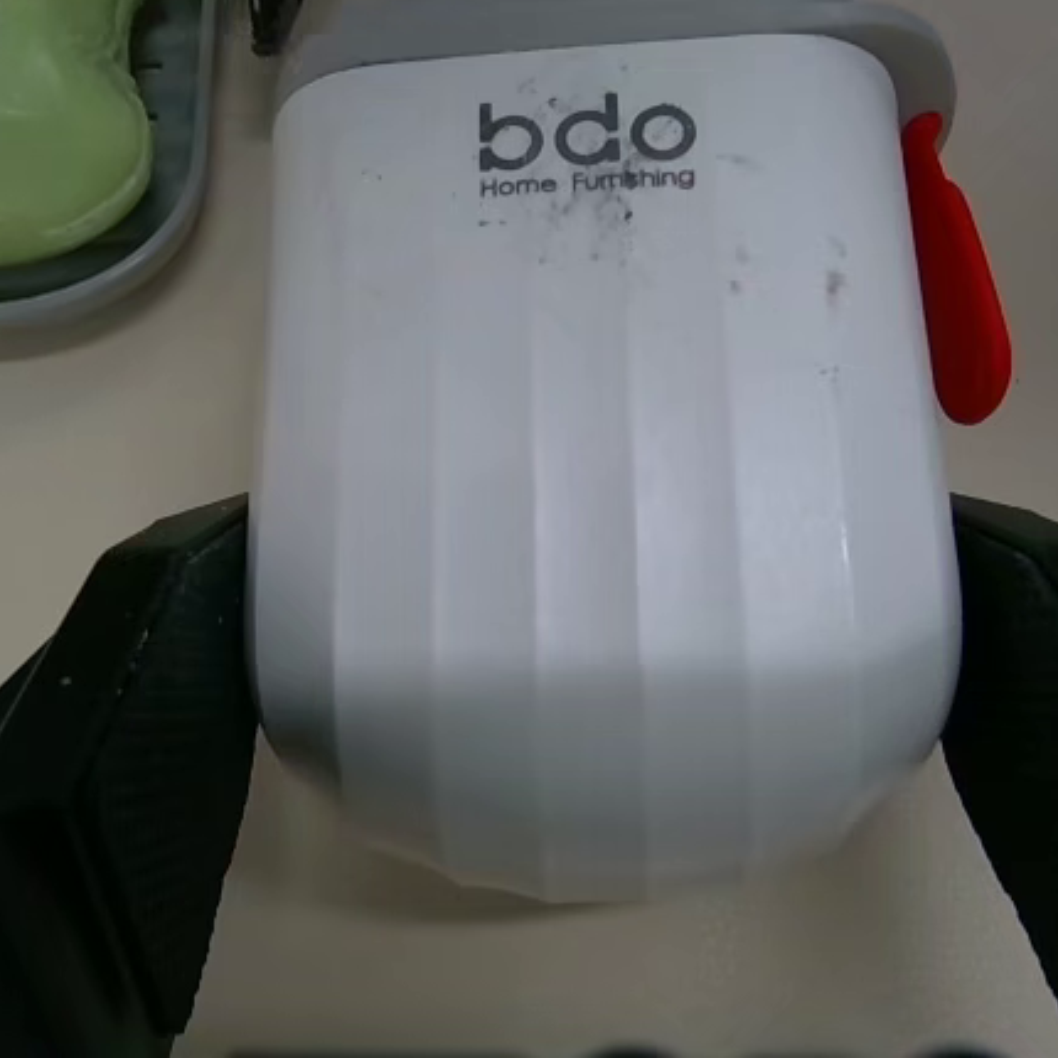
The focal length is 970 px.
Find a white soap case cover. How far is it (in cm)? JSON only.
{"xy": [596, 493], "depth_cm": 7.3}
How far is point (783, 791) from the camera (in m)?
0.069
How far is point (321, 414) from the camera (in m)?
0.078
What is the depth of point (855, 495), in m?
0.073
